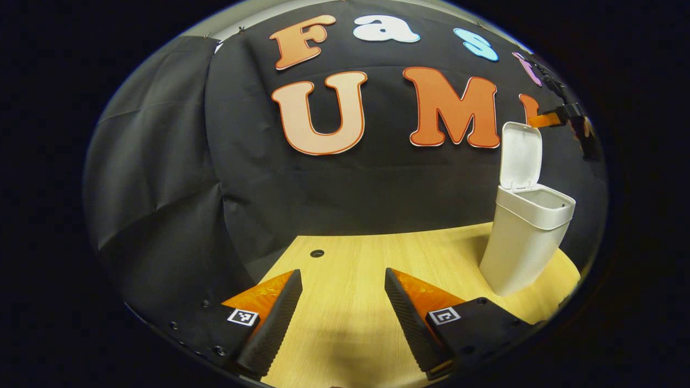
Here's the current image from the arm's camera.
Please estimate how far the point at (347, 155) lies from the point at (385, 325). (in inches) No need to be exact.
22
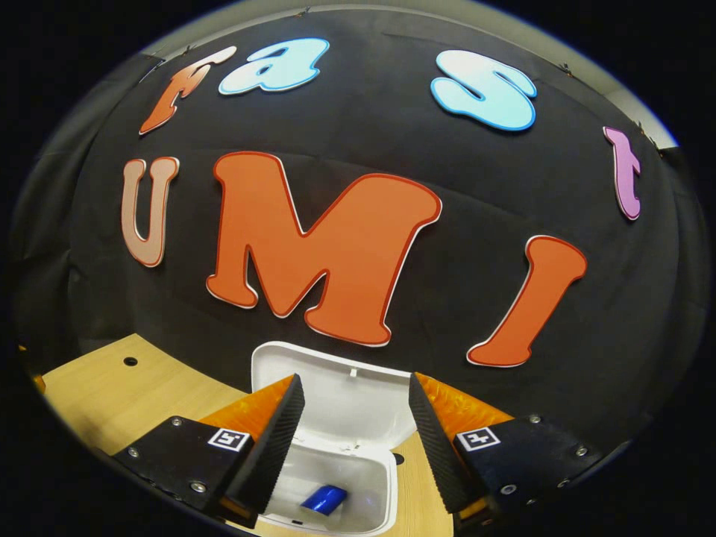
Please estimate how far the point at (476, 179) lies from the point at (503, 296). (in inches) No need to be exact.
7
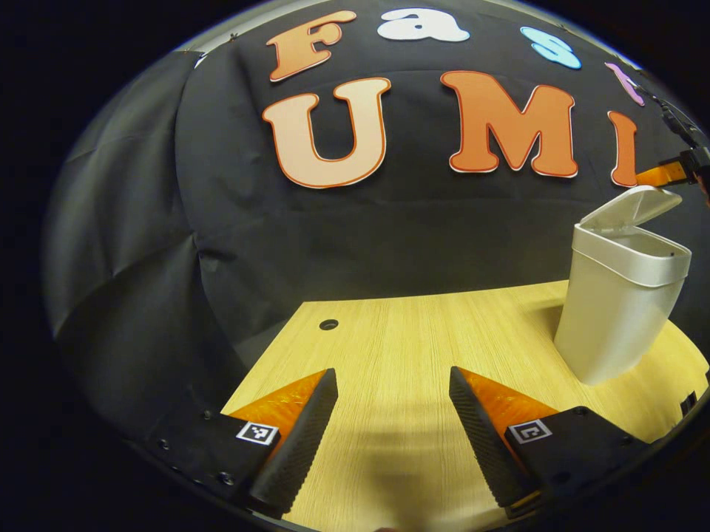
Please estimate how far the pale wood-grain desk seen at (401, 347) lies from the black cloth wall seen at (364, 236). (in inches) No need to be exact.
12
